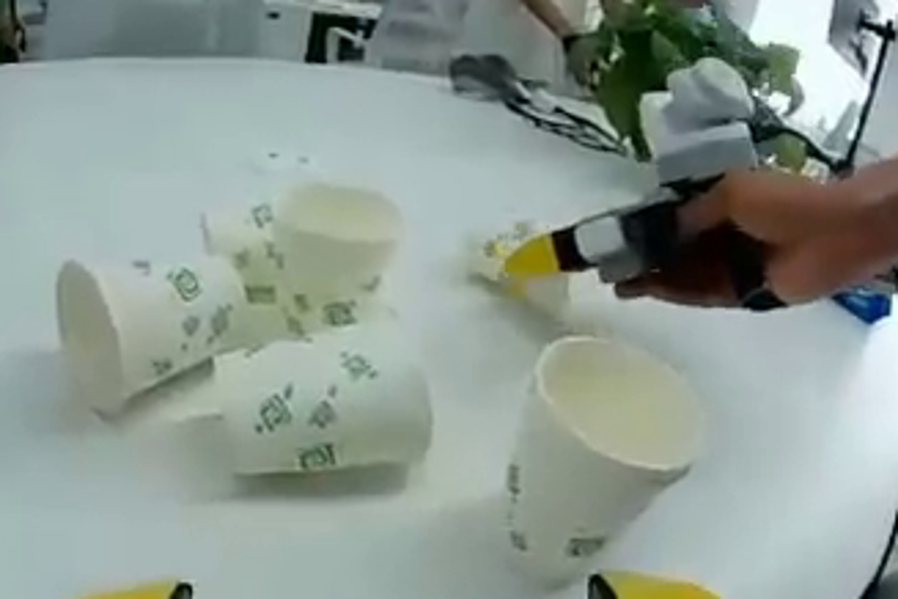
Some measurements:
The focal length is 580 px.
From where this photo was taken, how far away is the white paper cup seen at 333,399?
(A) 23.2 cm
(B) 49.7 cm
(A) 23.2 cm
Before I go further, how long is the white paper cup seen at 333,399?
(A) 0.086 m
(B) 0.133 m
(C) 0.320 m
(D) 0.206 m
(A) 0.086 m
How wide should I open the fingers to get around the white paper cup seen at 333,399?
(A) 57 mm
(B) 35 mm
(A) 57 mm
